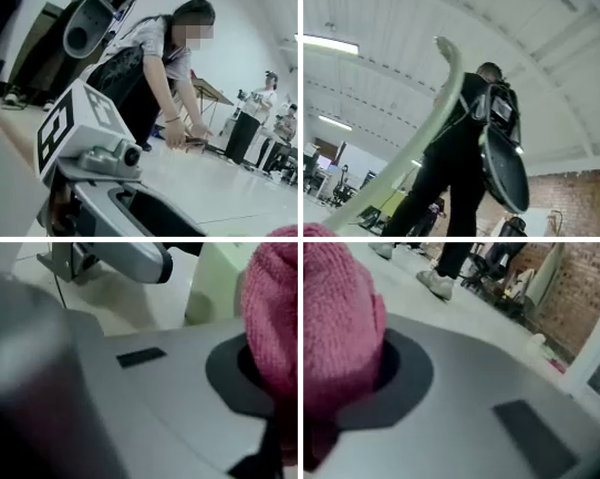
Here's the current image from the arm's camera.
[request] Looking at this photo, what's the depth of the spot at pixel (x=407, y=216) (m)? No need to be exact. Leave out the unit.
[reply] 0.9
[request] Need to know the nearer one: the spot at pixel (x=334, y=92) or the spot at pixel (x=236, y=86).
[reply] spot at pixel (x=236, y=86)
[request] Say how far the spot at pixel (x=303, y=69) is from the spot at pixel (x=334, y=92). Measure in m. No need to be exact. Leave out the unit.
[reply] 1.1
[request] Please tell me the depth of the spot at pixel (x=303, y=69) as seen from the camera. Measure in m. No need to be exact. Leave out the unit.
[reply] 3.0
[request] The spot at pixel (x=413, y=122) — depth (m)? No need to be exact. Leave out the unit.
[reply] 3.0
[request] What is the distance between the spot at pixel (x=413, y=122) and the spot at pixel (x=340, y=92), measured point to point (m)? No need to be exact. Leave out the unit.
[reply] 2.2
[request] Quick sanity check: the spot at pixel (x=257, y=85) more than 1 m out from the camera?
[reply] Yes.
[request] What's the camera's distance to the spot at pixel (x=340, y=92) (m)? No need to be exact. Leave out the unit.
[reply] 3.4
